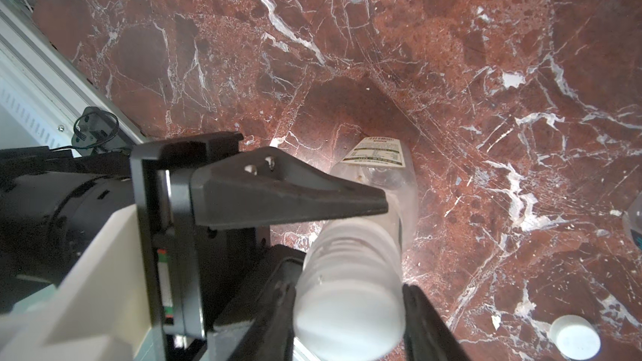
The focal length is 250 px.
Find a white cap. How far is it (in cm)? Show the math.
Pixel: (572, 333)
Endpoints: (559, 350), (590, 325)
Apparent span = √((590 - 559)² + (350 - 325)²) = 40 px
Real span ≈ 4.0 cm
Distance from the camera = focal length · real span / apparent span = 250 · 4.0 / 40 = 25.0 cm
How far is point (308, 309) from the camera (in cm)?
8.5
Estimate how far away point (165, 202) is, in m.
0.11
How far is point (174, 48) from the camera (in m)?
0.33
